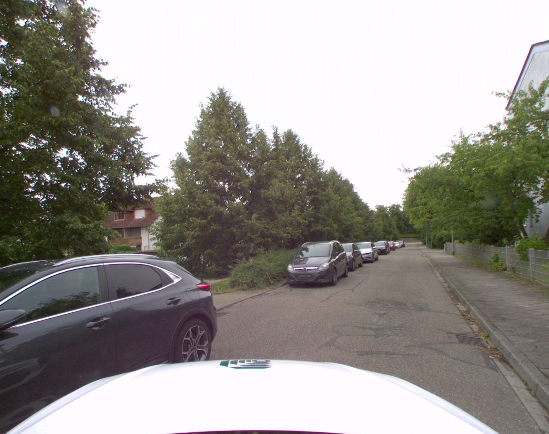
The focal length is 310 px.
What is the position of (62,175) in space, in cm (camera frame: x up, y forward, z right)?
(85, 596, -434)

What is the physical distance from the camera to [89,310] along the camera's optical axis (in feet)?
8.15

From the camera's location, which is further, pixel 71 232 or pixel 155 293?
pixel 71 232

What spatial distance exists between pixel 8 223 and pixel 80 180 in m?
1.63

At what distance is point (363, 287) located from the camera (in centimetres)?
1035

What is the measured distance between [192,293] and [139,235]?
44773mm

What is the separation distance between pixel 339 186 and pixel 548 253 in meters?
30.2

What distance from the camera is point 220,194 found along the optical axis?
51.1ft

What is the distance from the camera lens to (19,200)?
19.7 feet

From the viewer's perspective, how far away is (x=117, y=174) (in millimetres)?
7764

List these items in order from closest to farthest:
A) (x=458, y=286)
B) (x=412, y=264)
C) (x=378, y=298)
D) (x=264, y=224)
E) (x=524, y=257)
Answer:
(x=378, y=298), (x=458, y=286), (x=524, y=257), (x=264, y=224), (x=412, y=264)

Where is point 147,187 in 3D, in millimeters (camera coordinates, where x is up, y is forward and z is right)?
(758, 7839, -3350)

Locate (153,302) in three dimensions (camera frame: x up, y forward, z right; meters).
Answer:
(-0.89, 3.11, -1.30)

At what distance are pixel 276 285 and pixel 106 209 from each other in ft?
21.3

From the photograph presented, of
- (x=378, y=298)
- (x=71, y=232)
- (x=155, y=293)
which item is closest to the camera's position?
(x=155, y=293)

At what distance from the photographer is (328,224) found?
23.9 m

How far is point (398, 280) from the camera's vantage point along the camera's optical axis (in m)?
12.0

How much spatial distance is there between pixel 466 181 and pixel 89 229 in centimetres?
1809

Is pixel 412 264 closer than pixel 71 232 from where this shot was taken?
No

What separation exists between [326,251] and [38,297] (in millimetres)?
11765

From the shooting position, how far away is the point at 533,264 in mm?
9912

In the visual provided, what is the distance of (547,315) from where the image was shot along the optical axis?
5.86m

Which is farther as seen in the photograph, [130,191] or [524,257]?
[524,257]
